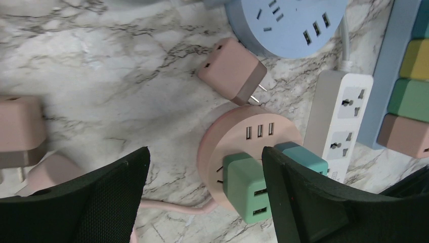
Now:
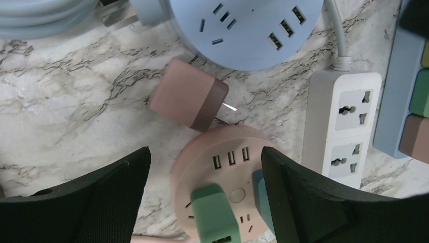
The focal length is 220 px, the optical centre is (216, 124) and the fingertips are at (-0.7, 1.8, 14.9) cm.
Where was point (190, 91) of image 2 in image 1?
[239, 67]
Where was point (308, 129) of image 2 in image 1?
[312, 118]
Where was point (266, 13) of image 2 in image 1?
[304, 13]
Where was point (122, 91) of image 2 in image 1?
[174, 61]
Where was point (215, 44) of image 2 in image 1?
[265, 31]
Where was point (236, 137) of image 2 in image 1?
[264, 113]
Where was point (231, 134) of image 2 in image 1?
[259, 111]
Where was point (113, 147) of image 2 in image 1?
[155, 111]
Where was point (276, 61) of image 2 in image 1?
[304, 54]
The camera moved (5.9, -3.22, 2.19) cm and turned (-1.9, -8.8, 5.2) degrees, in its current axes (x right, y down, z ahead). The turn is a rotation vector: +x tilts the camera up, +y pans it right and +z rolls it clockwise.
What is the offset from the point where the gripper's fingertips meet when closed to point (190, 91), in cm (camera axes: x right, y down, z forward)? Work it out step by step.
Match in image 1: (239, 67)
Lens distortion: small
Corrected for the turn = (239, 67) rotated by (1.9, 8.8, -5.2) degrees = (268, 54)
Disparity in x = 268 - 190 = 78 px
Pixels from centre = 268 - 216 = 52 px
Depth = (focal length * move right - pixels from centre * move ahead) / disparity = (220 * 5.9 - 52 * 2.19) / 78 = (1298 - 113.88) / 78 = 1184.12 / 78 = 15.2 cm
Right of the camera = (x - centre x) * depth / focal length = (190 - 216) * 15.2 / 220 = -1.8 cm
Down from the camera = (y - centre y) * depth / focal length = (91 - 124) * 15.2 / 220 = -2.3 cm
From the fingertips = (right, down, depth) - fingertips = (-1.8, -2.3, 15.2) - (-0.7, 1.8, 14.9) = (-1.1, -4.1, 0.3) cm
Between the fingers? no
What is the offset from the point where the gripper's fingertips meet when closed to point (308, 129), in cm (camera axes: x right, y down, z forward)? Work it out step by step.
Match in image 1: (312, 118)
Lens distortion: small
Corrected for the turn = (312, 118) rotated by (1.9, 8.8, -5.2) degrees = (354, 99)
Disparity in x = 354 - 308 = 46 px
Pixels from centre = 354 - 216 = 138 px
Depth = (focal length * move right - pixels from centre * move ahead) / disparity = (220 * 5.9 - 138 * 2.19) / 46 = (1298 - 302.22) / 46 = 995.78 / 46 = 21.6 cm
Right of the camera ~ 9.2 cm
Down from the camera ~ 0.6 cm
From the fingertips = (right, down, depth) - fingertips = (9.2, 0.6, 21.6) - (-0.7, 1.8, 14.9) = (9.9, -1.2, 6.7) cm
Between the fingers? no
